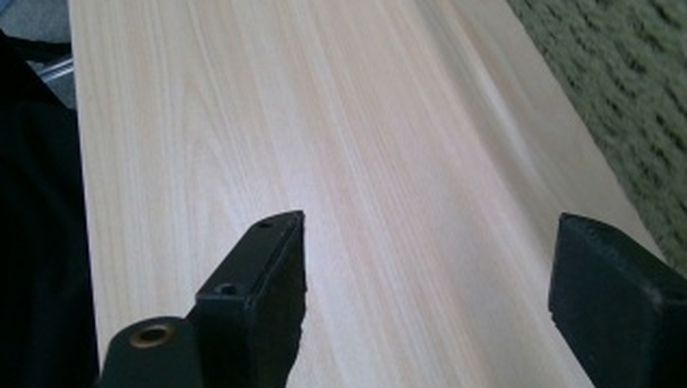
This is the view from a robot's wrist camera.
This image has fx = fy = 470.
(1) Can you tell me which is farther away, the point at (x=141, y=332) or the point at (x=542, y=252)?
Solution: The point at (x=542, y=252)
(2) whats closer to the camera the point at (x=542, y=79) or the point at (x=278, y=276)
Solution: The point at (x=278, y=276)
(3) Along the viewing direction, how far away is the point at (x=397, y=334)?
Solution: 18.9 centimeters
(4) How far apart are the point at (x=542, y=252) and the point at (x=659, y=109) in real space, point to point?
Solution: 6.9 centimeters
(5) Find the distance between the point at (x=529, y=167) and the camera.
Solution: 20.0 centimeters
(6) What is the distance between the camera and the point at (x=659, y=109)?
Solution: 14.3 centimeters
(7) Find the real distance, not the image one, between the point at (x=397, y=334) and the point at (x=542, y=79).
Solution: 13.5 centimeters
